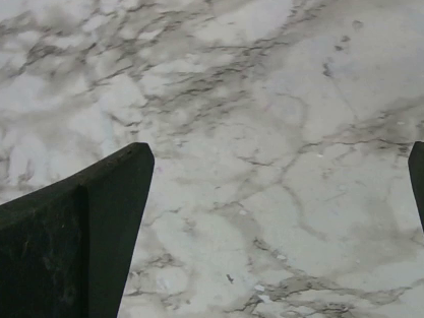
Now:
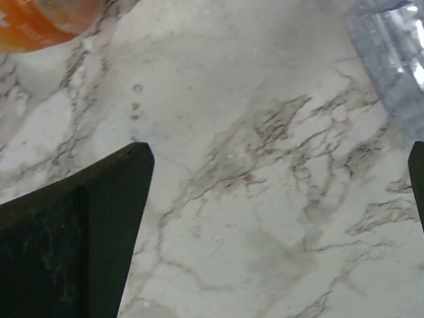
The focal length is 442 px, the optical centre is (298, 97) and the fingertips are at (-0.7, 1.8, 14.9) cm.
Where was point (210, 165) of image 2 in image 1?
[378, 122]
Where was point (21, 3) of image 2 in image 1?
out of view
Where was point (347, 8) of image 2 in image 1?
out of view
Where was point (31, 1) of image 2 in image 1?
out of view
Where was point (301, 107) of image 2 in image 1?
out of view
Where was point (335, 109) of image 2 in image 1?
out of view
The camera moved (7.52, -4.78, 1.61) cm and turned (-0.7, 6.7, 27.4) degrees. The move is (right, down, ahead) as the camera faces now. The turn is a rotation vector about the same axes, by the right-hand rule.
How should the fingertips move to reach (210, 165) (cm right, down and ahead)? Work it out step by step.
Match in image 1: (378, 122)
Lens distortion: small
Corrected for the turn = (378, 122) rotated by (0.7, -6.7, -27.4) degrees = (329, 89)
Parallax in x = 329 - 210 = 119 px
Pixels from centre = 329 - 298 = 31 px
Depth = (focal length * move right - pixels from centre * move ahead) / parallax = (442 * 7.52 - 31 * 1.61) / 119 = (3323.84 - 49.91) / 119 = 3273.93 / 119 = 27.5 cm
Right of the camera = (x - centre x) * depth / focal length = (210 - 298) * 27.5 / 442 = -5.5 cm
Down from the camera = (y - centre y) * depth / focal length = (165 - 97) * 27.5 / 442 = 4.2 cm
From the fingertips = (right, down, depth) - fingertips = (-5.5, 4.2, 27.5) - (-0.7, 1.8, 14.9) = (-4.8, 2.4, 12.6) cm
Between the fingers? no
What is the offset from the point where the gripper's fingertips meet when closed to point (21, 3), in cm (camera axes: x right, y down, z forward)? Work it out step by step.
Match in image 1: out of view, so can't triangulate
Estimated depth ≈ 18.3 cm
Right of the camera = (x - centre x) * depth / focal length = (21 - 298) * 18.3 / 442 = -11.5 cm
Down from the camera = (y - centre y) * depth / focal length = (3 - 97) * 18.3 / 442 = -3.9 cm
From the fingertips = (right, down, depth) - fingertips = (-11.5, -3.9, 18.3) - (-0.7, 1.8, 14.9) = (-10.8, -5.7, 3.4) cm
Between the fingers? no
